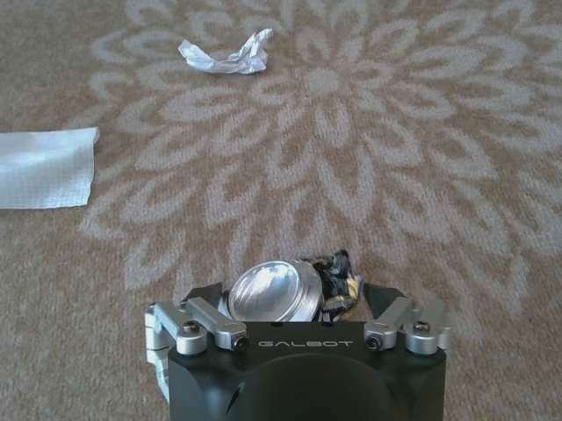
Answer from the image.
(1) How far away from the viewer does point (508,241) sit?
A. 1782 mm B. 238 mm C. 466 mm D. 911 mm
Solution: B.
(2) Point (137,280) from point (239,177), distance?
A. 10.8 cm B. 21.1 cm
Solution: A.
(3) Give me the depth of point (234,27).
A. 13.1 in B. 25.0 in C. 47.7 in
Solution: A.
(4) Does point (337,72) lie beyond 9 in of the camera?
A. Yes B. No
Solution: A.
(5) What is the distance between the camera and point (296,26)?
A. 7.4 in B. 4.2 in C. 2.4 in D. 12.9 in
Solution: D.
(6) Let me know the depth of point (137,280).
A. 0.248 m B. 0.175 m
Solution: A.
